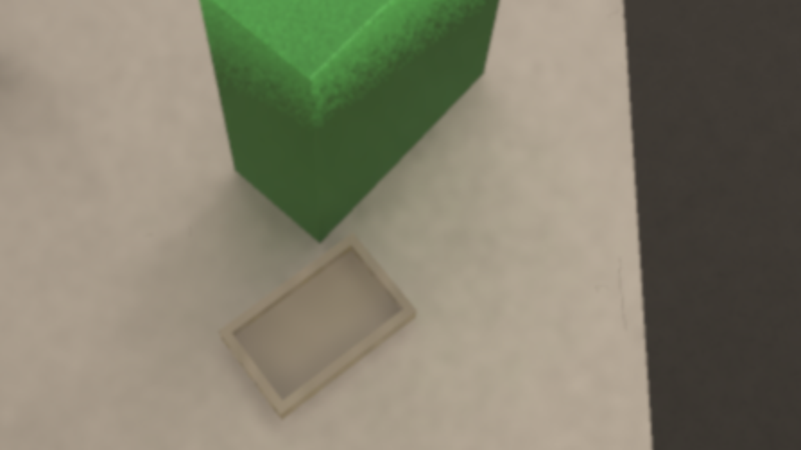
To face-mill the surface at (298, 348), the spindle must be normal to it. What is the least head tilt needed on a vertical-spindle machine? 0 deg.
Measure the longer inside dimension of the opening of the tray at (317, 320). 7.1cm.
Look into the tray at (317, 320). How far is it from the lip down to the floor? 0.8cm.
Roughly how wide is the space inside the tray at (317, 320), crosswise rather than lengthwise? 4.0cm.
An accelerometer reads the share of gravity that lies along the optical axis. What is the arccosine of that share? 21 deg.
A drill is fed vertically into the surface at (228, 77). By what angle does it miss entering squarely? 90 deg.
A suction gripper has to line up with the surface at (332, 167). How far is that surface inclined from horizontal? 90 deg.
